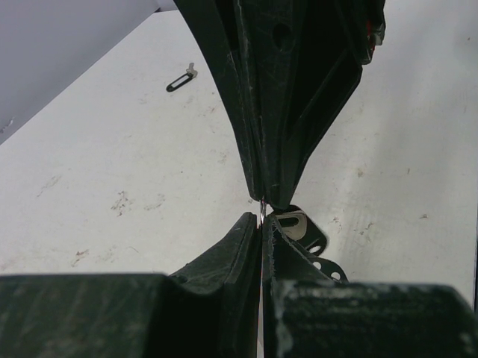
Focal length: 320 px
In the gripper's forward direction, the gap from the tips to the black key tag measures 37.7 centimetres.
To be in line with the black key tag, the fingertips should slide 14.1 centimetres left.
